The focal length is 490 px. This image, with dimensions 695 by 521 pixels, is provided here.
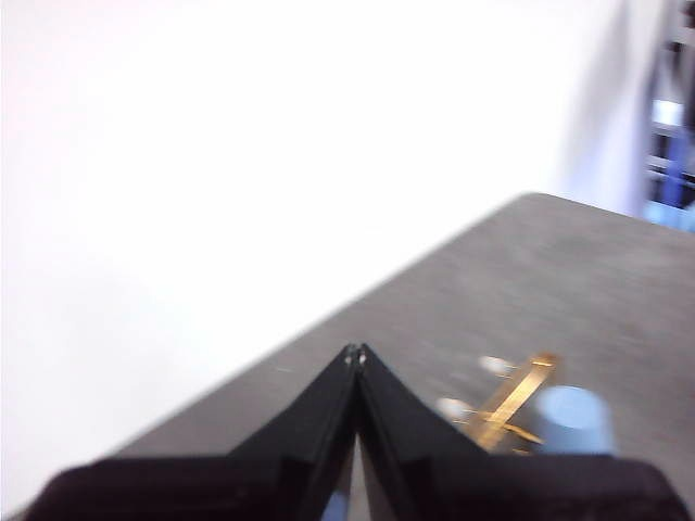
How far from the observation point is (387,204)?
0.920 m

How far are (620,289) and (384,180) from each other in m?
0.445

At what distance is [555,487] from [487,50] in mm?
1010

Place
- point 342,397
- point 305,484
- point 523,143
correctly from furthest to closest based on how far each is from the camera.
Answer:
1. point 523,143
2. point 342,397
3. point 305,484

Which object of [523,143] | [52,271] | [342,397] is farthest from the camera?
[523,143]

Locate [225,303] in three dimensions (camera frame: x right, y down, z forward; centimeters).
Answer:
(-20.6, 6.6, 77.9)

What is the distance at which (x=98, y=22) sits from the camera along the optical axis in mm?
540

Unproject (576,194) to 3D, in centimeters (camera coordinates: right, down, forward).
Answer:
(58.7, -17.7, 132.0)

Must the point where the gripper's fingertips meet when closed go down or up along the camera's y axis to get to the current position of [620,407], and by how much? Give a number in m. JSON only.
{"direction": "down", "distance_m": 0.167}

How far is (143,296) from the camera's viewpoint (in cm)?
68.9

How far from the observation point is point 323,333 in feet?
2.910

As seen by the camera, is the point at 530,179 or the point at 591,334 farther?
the point at 530,179

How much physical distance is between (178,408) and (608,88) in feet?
4.013

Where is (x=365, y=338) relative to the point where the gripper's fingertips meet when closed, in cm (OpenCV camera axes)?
(1.7, 10.7, 72.6)

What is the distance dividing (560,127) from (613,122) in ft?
0.800

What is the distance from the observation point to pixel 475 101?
0.969m

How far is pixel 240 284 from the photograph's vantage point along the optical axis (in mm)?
785

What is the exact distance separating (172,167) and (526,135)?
78.6cm

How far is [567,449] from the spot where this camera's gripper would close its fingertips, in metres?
0.446

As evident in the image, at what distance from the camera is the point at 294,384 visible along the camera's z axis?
0.799m

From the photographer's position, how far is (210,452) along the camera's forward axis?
719mm

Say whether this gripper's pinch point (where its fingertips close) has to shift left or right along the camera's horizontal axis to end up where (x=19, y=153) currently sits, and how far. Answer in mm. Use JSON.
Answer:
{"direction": "left", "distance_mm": 365}

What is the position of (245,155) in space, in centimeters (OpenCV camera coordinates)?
(-15.8, -15.2, 71.1)

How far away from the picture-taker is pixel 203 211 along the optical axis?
0.700 metres

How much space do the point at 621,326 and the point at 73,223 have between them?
2.589 ft

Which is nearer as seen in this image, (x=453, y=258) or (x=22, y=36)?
(x=22, y=36)

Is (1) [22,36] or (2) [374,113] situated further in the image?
(2) [374,113]
